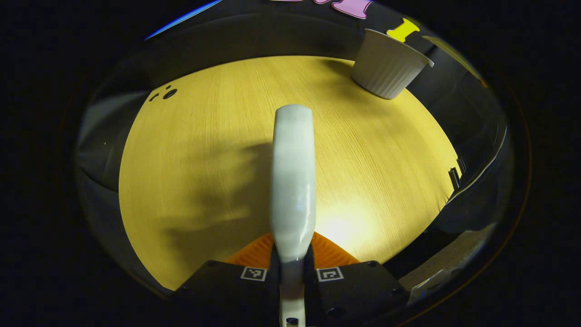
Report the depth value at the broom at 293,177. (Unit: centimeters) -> 10.8 cm.
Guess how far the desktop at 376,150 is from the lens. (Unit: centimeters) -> 25.2 cm.
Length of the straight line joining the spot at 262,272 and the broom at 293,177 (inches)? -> 3.1 in.
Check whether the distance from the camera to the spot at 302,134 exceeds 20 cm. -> No.
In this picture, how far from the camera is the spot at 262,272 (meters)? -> 0.064 m.
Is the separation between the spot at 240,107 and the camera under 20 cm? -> No.
